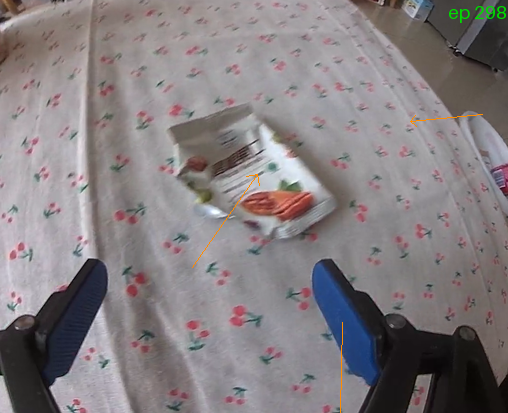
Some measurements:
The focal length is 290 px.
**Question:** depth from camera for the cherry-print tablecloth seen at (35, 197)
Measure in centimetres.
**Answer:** That's 14.6 cm.

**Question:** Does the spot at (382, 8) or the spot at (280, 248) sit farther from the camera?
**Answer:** I'd go with the spot at (382, 8).

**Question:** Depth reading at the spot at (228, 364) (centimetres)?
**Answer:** Approximately 14.3 cm.

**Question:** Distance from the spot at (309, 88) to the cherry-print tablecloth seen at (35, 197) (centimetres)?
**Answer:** About 23.7 cm apart.

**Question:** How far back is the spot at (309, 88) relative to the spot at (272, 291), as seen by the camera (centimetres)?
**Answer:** I'd say 7.4 cm.

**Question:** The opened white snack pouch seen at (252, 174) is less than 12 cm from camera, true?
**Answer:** No.

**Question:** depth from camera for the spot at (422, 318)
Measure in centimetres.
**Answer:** Roughly 17.8 cm from the viewpoint.

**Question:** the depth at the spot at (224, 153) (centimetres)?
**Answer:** 18.1 cm.

